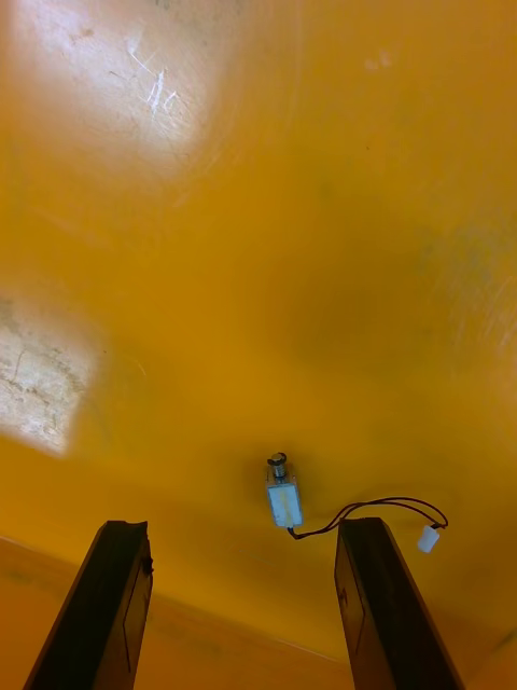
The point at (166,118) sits 11.7 centimetres from the camera.
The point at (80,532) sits 17.1 centimetres from the camera.
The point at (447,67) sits 11.2 centimetres from the camera.
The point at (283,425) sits 15.2 centimetres from the camera.
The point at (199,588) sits 18.2 centimetres from the camera.
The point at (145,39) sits 11.0 centimetres from the camera.
